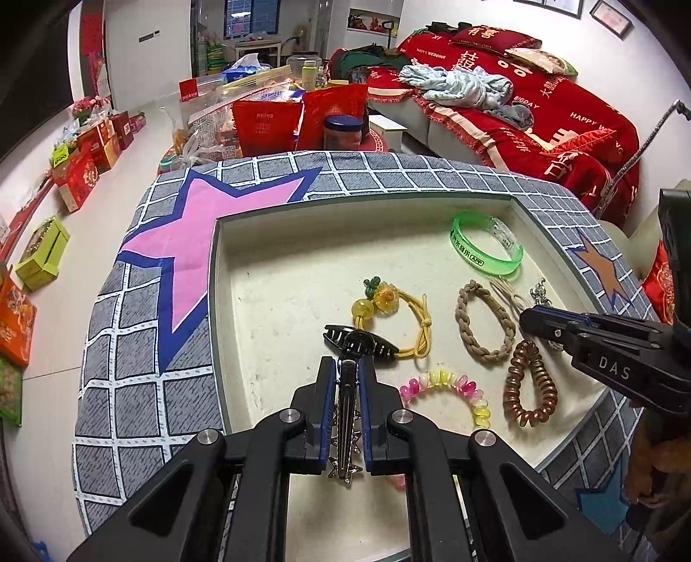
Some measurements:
Camera distance of the silver star-studded hair clip near <346, 426> (cm)?
Answer: 10.9
the tray near <277, 242> or the spot at <293, 137> nearer to camera
Answer: tray near <277, 242>
Would you say the spot at <230, 148> or the spot at <232, 294> is farther from the camera?
Answer: spot at <230, 148>
How far apart are the tray near <277, 242> and the silver star-studded hair clip near <346, 426> in real space, point to point (cm)?
Answer: 13.3
